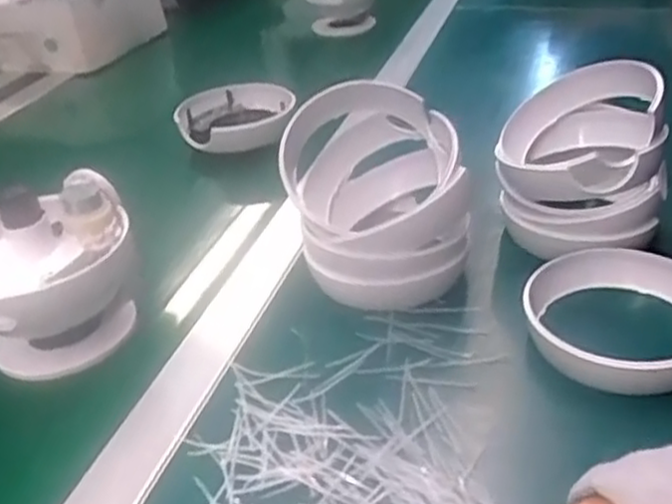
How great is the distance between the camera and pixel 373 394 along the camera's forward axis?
0.443 m

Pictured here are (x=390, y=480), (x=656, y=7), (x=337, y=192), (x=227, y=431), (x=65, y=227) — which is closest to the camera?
(x=390, y=480)

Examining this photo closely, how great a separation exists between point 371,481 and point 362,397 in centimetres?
6.2

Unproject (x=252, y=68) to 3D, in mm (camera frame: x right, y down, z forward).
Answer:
(-164, -362, 1487)

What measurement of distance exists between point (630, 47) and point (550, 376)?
2.716ft

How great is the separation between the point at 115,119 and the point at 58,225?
0.511 metres

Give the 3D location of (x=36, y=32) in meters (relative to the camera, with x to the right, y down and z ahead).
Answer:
(-0.363, -0.267, 0.930)

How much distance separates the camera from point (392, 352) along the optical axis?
1.551ft

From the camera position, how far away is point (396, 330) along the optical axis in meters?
0.493

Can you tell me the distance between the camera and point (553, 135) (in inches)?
23.40

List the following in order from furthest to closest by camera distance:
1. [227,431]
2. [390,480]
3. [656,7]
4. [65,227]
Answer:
[656,7]
[65,227]
[227,431]
[390,480]

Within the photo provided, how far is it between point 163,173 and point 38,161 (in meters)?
0.160

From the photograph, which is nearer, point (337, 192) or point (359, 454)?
point (359, 454)

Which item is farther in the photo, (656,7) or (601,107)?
(656,7)

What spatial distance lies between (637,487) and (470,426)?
14.6 cm

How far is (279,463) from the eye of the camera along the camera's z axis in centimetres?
40.1

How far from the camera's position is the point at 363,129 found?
21.80 inches

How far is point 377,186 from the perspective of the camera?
559 mm

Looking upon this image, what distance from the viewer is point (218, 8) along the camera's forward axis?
1.347m

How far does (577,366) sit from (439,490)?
0.354 feet

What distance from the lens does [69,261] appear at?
1.564 ft

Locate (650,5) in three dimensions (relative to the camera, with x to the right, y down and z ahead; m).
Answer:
(0.440, -0.344, 1.022)

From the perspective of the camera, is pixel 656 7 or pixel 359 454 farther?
pixel 656 7
